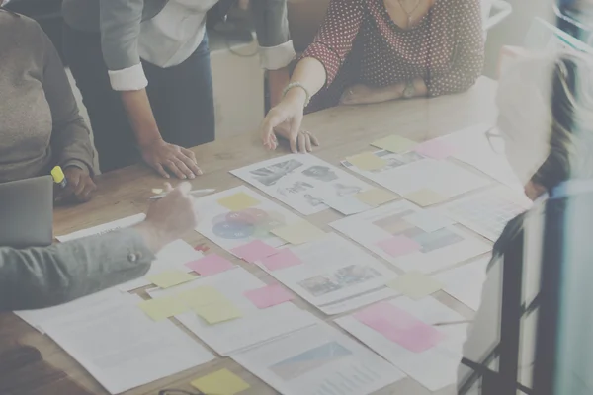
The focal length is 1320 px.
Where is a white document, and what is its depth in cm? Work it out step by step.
Location: (243, 325)
Edges: (150, 295), (314, 323)
Size in the image = √((314 − 150)² + (323 − 295)²) = 166 px
Real size ≈ 26.7 cm
Depth = focal length × real size / size in the image = 1320 × 26.7 / 166 = 212.3 cm
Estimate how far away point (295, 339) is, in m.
2.084
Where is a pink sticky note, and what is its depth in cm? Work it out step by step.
Location: (399, 327)
Edges: (361, 310), (437, 343)
Size in the image = √((437 − 361)² + (343 − 310)²) = 83 px
Real size ≈ 13.3 cm
Depth = focal length × real size / size in the image = 1320 × 13.3 / 83 = 211.5 cm
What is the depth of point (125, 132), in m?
2.972
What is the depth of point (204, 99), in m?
3.099
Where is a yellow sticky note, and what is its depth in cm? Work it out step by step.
Location: (415, 284)
Edges: (388, 283), (442, 286)
Size in the image = √((442 − 388)² + (286 − 283)²) = 54 px
Real size ≈ 9.0 cm
Depth = focal length × real size / size in the image = 1320 × 9.0 / 54 = 220.0 cm
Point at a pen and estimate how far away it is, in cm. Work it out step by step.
Location: (191, 193)
Edges: (149, 197), (215, 190)
Size in the image = √((215 − 149)² + (197 − 190)²) = 66 px
Real size ≈ 12.8 cm
Depth = focal length × real size / size in the image = 1320 × 12.8 / 66 = 256.0 cm
